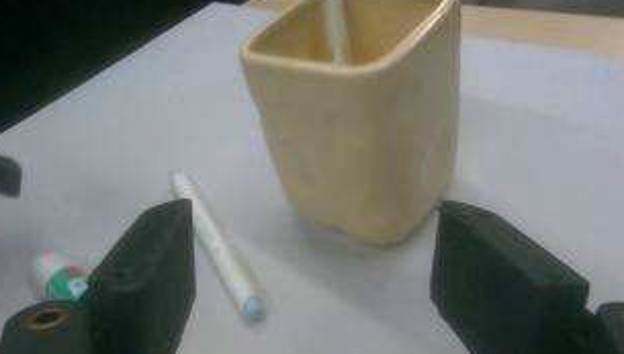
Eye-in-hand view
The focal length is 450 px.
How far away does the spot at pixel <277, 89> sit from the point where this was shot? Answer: 0.202 m.
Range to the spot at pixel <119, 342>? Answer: 0.064 m.
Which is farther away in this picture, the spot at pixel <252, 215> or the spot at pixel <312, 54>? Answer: The spot at pixel <252, 215>.
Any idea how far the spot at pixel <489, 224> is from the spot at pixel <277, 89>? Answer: 0.133 m.
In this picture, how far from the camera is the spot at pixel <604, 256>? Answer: 0.222 m.
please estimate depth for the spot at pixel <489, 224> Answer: 0.089 m.
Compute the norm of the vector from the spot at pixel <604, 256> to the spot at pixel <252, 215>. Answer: 0.190 m.
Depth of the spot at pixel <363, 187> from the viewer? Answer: 0.213 m.
